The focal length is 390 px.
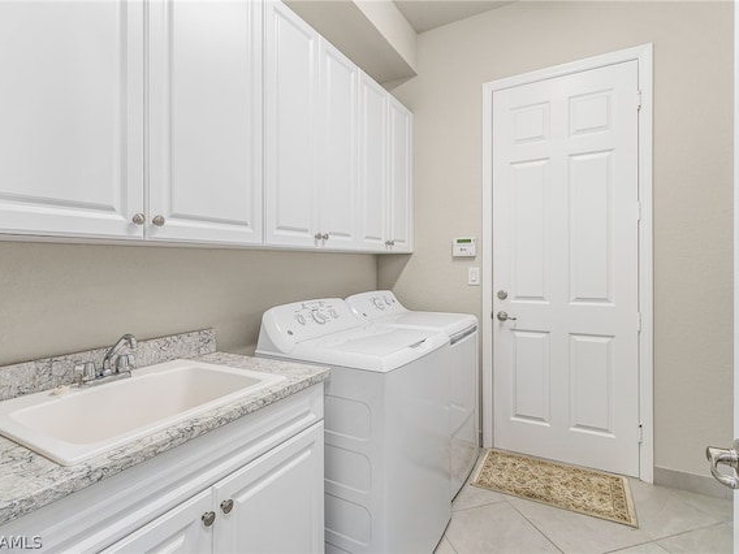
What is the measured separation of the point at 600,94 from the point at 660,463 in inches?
84.3

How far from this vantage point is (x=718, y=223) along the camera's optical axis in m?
2.05

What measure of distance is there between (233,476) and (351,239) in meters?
1.32

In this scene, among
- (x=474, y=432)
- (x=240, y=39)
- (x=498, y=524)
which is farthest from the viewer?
(x=474, y=432)

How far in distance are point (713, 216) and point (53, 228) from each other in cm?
280

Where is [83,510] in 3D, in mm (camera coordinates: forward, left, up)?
(694, 514, -420)

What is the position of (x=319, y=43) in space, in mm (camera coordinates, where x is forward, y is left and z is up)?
(1784, 232, 1073)

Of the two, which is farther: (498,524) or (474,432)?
(474,432)

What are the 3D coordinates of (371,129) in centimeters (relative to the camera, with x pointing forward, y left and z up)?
(227, -1, 86)

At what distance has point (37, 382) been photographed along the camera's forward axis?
111cm

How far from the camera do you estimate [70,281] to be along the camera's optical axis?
121cm

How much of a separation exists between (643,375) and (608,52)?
1873 millimetres

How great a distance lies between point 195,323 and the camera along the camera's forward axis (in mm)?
1604

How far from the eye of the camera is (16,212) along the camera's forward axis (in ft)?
2.72

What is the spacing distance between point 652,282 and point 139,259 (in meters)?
2.55

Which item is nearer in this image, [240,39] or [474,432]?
[240,39]

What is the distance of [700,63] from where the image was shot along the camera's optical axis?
2.07 meters

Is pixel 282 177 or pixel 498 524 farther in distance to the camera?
pixel 498 524

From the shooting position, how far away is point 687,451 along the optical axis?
2.13 meters

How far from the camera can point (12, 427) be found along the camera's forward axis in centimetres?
85

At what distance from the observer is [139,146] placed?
3.49 feet

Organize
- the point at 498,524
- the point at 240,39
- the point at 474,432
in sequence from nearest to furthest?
1. the point at 240,39
2. the point at 498,524
3. the point at 474,432

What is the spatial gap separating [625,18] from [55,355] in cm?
314
